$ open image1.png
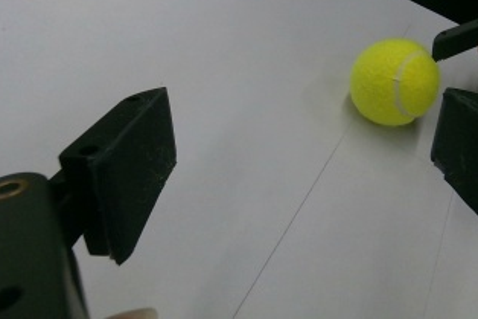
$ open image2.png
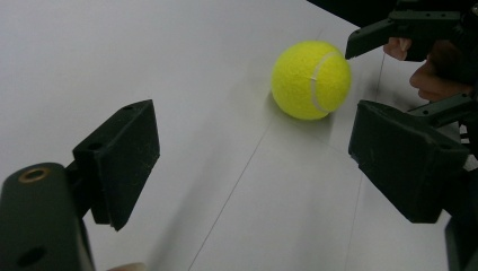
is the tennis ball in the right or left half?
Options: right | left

right

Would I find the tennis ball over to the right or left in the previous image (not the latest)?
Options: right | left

right

